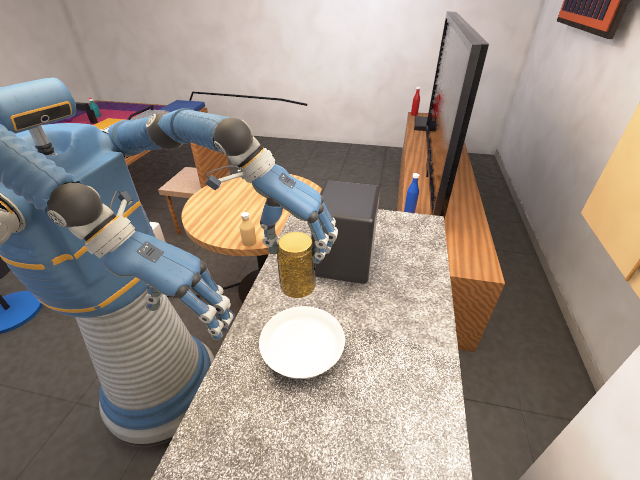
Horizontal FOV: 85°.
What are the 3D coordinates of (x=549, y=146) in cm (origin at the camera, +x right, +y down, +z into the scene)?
(198.0, -80.7, 301.4)

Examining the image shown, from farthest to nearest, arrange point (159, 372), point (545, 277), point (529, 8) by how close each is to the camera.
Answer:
point (529, 8), point (545, 277), point (159, 372)

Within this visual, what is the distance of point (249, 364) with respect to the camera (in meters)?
1.064

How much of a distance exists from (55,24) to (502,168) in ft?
19.503

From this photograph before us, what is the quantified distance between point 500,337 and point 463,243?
71.5 cm

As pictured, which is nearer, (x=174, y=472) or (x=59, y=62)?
(x=174, y=472)

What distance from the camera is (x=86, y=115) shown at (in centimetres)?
358.3

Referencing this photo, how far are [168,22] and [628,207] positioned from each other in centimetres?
513.9

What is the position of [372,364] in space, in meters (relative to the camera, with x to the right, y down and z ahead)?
(0.159, 0.378, 1.062)

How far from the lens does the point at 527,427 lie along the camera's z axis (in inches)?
72.04

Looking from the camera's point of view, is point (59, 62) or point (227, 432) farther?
point (59, 62)

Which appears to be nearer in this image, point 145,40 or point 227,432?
point 227,432

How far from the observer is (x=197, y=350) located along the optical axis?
1.887 meters

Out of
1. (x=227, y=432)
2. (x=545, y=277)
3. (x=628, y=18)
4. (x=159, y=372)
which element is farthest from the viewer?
(x=545, y=277)

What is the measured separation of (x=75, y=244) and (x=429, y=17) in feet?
13.700

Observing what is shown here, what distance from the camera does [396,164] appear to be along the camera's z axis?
4349 mm

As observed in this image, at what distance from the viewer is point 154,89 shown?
16.554 ft

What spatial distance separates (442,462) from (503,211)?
10.359ft

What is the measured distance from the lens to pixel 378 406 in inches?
37.74

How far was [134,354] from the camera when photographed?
4.897ft

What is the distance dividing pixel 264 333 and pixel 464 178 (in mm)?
2266

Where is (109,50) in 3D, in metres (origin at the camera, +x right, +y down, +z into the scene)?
(-2.918, -2.627, 4.845)

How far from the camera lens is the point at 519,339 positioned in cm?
226.8
